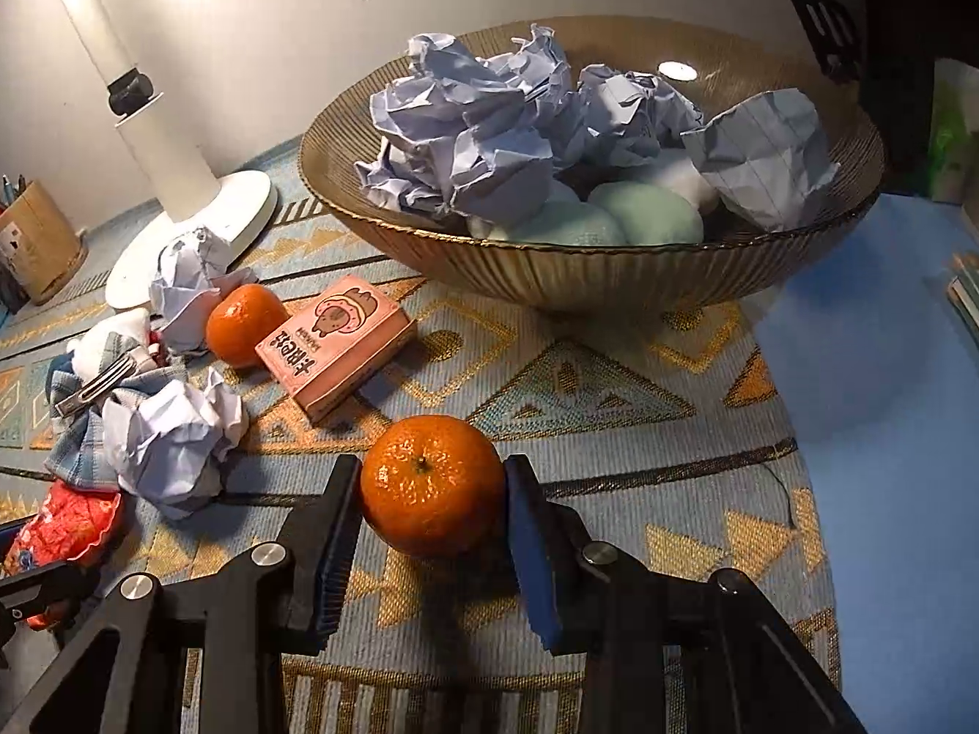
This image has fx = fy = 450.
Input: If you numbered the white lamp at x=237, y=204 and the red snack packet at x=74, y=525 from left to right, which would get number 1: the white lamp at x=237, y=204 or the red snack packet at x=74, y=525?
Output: the red snack packet
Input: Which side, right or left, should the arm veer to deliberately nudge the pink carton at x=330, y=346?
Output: left
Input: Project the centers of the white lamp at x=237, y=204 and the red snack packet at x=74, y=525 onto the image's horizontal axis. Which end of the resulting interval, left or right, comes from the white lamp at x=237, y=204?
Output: right
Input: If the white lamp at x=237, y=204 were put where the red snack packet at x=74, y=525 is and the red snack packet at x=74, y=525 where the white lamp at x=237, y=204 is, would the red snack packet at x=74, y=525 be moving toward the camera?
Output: no
